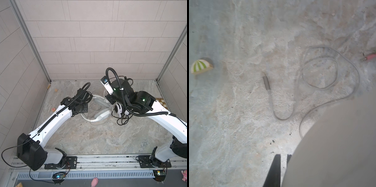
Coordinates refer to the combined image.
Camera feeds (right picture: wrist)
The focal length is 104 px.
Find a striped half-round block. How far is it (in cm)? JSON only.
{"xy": [201, 66], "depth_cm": 25.9}
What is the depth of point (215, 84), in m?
0.273
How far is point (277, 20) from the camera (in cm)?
28.0
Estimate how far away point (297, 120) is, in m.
0.271
